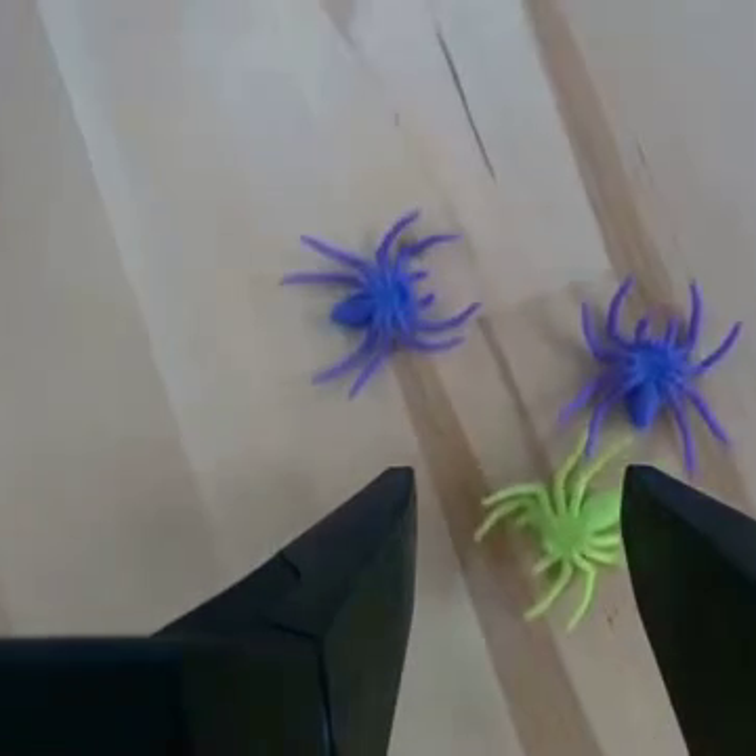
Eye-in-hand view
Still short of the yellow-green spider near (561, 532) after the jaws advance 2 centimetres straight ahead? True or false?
false

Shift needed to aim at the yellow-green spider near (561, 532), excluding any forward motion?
right 0.7 centimetres / down 1.4 centimetres

